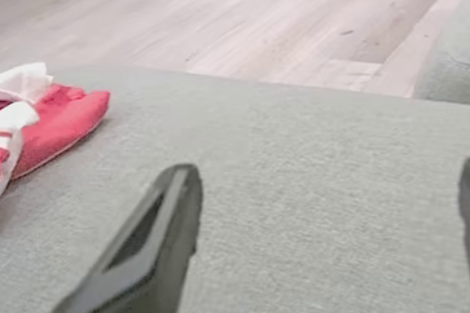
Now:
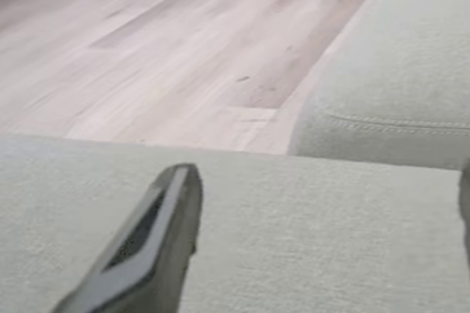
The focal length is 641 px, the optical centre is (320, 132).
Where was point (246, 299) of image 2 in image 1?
[410, 234]
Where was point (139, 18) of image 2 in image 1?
out of view
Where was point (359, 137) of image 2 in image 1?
out of view
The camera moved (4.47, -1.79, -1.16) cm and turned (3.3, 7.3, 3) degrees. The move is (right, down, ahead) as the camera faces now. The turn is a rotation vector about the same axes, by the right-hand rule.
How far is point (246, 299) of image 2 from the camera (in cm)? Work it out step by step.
Same point in image 1: (410, 234)
Lens distortion: small
With the camera's turn undone = (410, 234) rotated by (-3.3, -7.3, -3) degrees = (334, 268)
Disparity in x = 334 - 246 = 88 px
Pixels from centre = 334 - 320 = 14 px
Depth = (focal length * move right - pixels from centre * move ahead) / disparity = (641 * 4.47 - 14 * (-1.16)) / 88 = (2865.27 - (-16.24)) / 88 = 2881.51 / 88 = 32.7 cm
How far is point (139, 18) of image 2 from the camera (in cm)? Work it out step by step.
Same point in image 1: out of view, so can't triangulate
Depth by eye ≈ 205.9 cm
